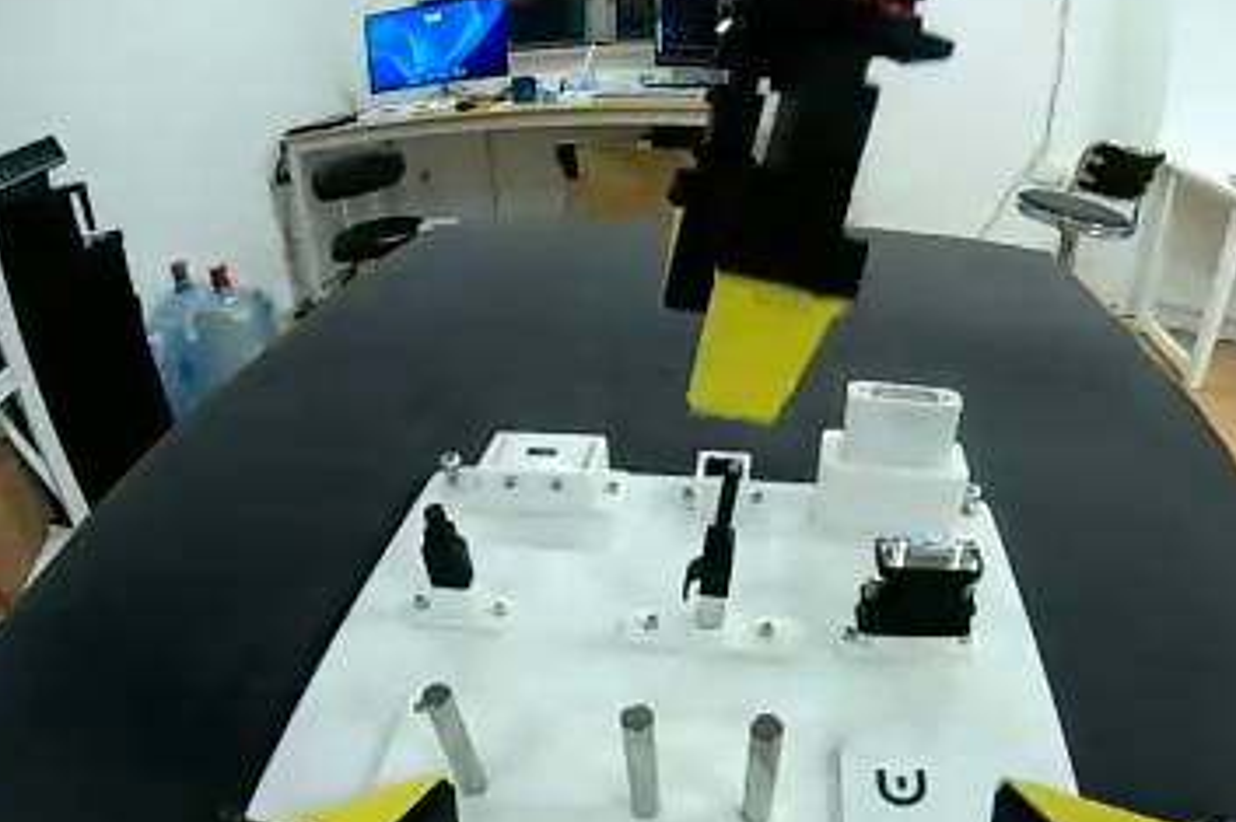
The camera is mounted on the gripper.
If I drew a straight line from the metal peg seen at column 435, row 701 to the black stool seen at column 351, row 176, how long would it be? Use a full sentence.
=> Measured point to point, the metal peg seen at column 435, row 701 and the black stool seen at column 351, row 176 are 226.5cm apart.
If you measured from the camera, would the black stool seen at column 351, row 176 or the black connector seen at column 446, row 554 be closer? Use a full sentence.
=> Between the black stool seen at column 351, row 176 and the black connector seen at column 446, row 554, the one closer to the camera is the black connector.
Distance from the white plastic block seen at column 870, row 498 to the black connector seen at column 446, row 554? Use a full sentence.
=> Measured in 3D, the distance from the black connector seen at column 446, row 554 to the white plastic block seen at column 870, row 498 is 16.4cm.
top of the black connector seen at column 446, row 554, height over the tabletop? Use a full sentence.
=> The top of the black connector seen at column 446, row 554 is 4.7cm above the tabletop.
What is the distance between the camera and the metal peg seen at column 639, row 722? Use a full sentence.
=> The distance from the camera to the metal peg seen at column 639, row 722 is 16.5cm.
